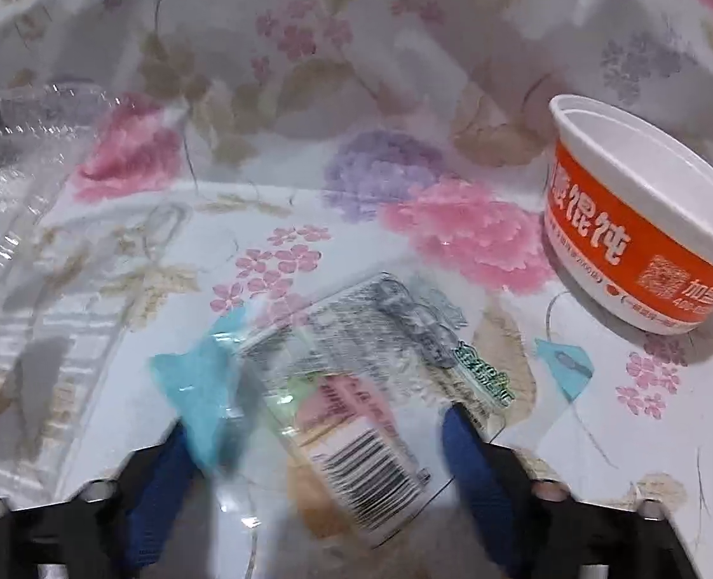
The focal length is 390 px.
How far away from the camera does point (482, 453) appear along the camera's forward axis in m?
0.09

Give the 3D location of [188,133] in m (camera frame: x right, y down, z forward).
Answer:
(-0.111, -0.108, 0.234)

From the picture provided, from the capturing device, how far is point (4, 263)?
184 mm

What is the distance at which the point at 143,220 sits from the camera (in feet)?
0.67

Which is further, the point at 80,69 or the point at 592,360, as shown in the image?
the point at 80,69

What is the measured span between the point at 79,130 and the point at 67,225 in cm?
9.9

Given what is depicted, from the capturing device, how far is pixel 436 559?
0.298ft

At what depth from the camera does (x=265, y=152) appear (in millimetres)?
241

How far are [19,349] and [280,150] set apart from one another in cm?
19.4

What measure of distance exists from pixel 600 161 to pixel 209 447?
174 millimetres

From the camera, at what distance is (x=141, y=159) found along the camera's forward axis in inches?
9.68

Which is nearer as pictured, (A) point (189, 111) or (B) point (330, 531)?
(B) point (330, 531)

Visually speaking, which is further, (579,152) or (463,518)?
(579,152)

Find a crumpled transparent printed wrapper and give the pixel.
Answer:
(356,387)

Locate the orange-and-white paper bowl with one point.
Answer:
[655, 222]

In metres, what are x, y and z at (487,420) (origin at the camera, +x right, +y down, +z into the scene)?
(0.046, 0.044, 0.124)

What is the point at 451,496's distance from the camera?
105mm

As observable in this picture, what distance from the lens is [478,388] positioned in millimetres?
133

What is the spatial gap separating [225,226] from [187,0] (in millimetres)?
142
